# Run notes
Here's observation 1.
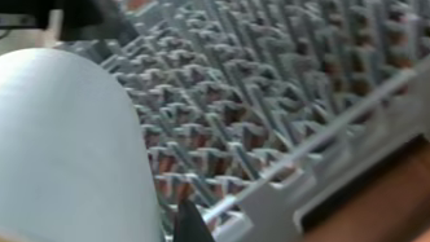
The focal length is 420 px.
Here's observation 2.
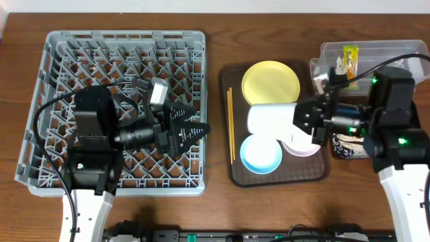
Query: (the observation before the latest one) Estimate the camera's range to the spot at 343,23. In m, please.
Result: The distance from the camera to the spot at 343,23 is 0.578m.
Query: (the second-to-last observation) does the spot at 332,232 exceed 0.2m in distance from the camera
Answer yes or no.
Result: yes
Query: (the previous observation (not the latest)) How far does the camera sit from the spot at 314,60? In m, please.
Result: As far as I can tell, the spot at 314,60 is 0.557m from the camera.
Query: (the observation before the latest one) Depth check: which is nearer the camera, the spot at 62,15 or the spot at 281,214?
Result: Of the spot at 62,15 and the spot at 281,214, the lower depth value goes to the spot at 62,15.
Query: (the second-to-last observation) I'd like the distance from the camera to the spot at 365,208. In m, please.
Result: The spot at 365,208 is at a depth of 0.432m.
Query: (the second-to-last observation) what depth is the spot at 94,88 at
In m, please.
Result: From where the picture was taken, the spot at 94,88 is about 0.115m away.
